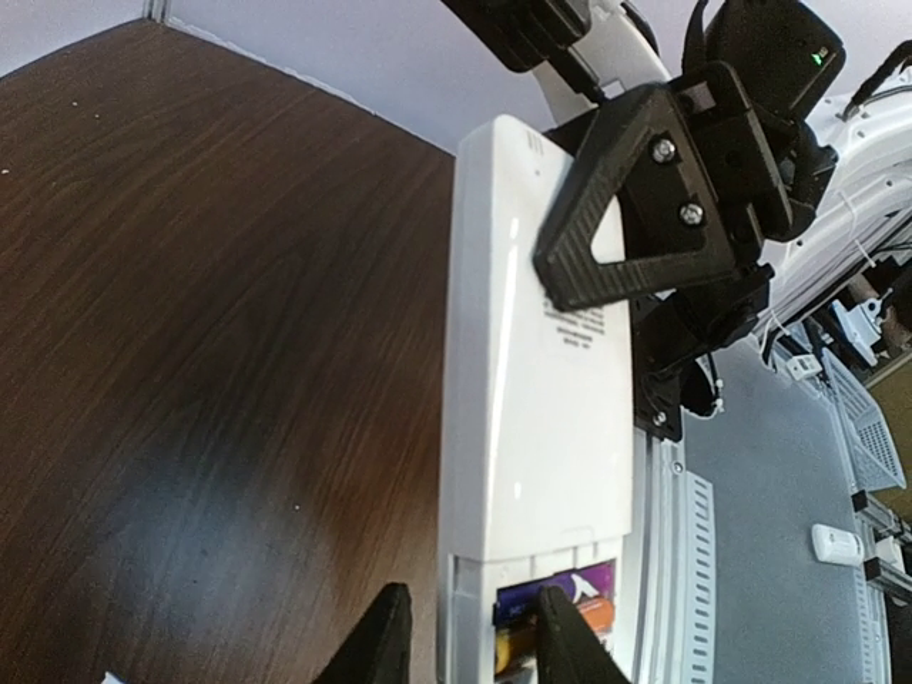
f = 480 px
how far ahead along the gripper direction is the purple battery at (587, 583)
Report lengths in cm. 1 cm
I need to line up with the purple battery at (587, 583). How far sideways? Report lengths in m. right 0.03 m
